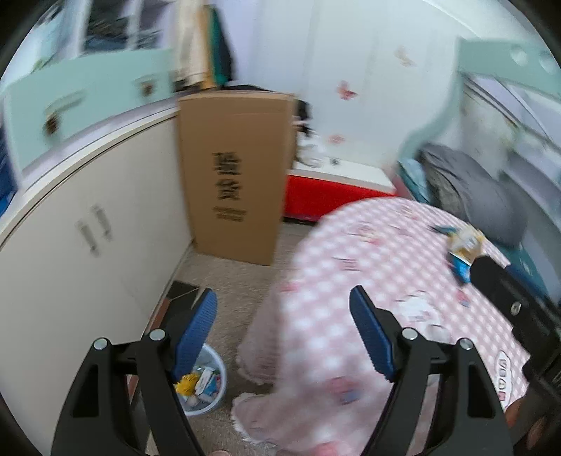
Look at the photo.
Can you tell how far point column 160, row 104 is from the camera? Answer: 682 mm.
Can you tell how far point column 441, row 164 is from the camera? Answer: 991 mm.
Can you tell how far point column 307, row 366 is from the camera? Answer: 161 mm.
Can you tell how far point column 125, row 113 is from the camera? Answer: 513 mm.
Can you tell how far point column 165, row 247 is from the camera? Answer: 848 mm.
